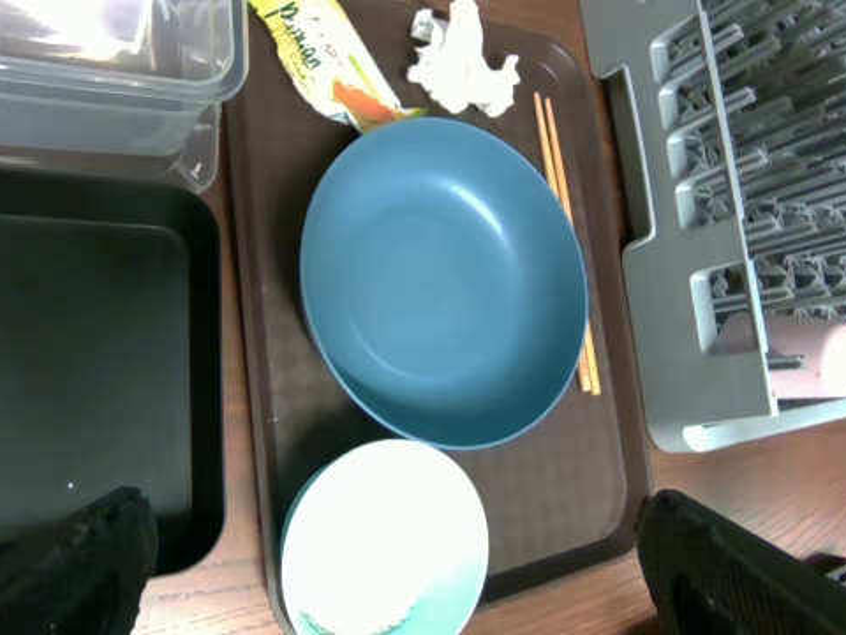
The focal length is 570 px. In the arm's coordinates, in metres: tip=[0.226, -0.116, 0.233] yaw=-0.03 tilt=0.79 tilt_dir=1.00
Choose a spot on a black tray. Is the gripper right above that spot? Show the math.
Black tray: at (25, 395)
Going straight down, the gripper lands at: (184, 458)
Error right in the picture ~ -0.075 m
Error up in the picture ~ 0.030 m
Picture right, in the arm's axes = (cos(yaw), sin(yaw)) = (cos(-0.03), sin(-0.03)) = (1.000, -0.030)
Picture up, in the arm's axes = (-sin(yaw), cos(yaw)) = (0.030, 1.000)
Move = error right * picture right + error up * picture up = -0.075 * (1.000, -0.030) + 0.030 * (0.030, 1.000) = (-0.074, 0.032) m
Goal = tip + move = (0.226, -0.116) + (-0.074, 0.032) = (0.152, -0.084) m
Distance to move = sqrt((-0.074)**2 + 0.032**2) = 0.081 m
Lined up (within 0.02 m)? 0.081 >= 0.02, so no
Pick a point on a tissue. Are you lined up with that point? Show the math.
Tissue: at (452, 71)
Going straight down, the gripper lands at: (184, 458)
Error right in the picture ~ 0.150 m
Error up in the picture ~ 0.258 m
Picture right, in the arm's axes = (cos(yaw), sin(yaw)) = (cos(-0.03), sin(-0.03)) = (1.000, -0.030)
Picture up, in the arm's axes = (-sin(yaw), cos(yaw)) = (0.030, 1.000)
Move = error right * picture right + error up * picture up = 0.150 * (1.000, -0.030) + 0.258 * (0.030, 1.000) = (0.158, 0.254) m
Goal = tip + move = (0.226, -0.116) + (0.158, 0.254) = (0.384, 0.138) m
Distance to move = sqrt(0.158**2 + 0.254**2) = 0.299 m
Lined up (within 0.02 m)? 0.299 >= 0.02, so no
